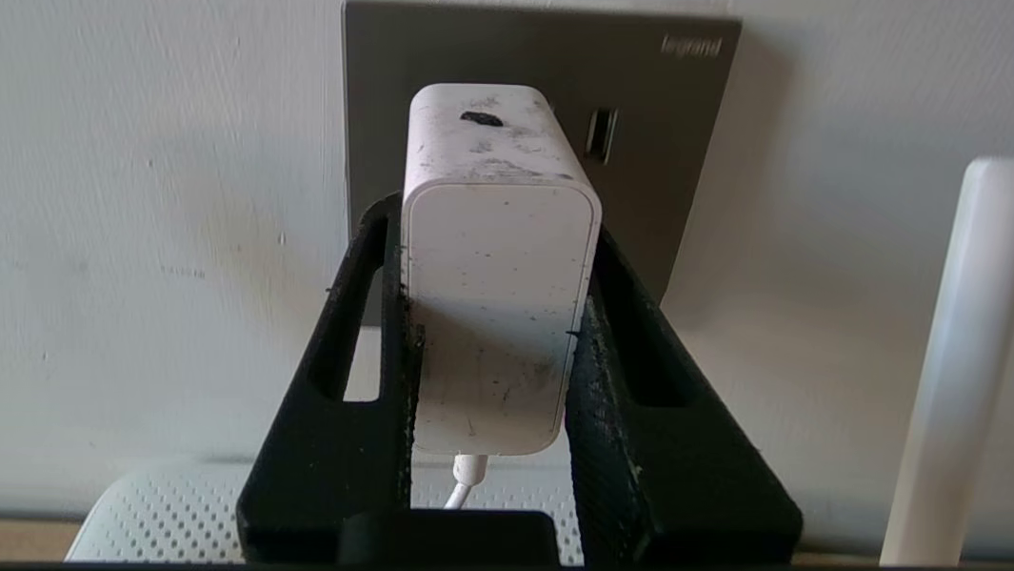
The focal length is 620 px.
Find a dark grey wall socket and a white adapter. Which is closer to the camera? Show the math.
Dark grey wall socket: at (626, 70), depth: about 15.4 cm
White adapter: at (499, 213), depth: about 9.4 cm
Depths: 9.4 < 15.4
Answer: white adapter
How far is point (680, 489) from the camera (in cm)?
7.0
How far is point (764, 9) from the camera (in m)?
0.15
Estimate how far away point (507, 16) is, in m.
0.15
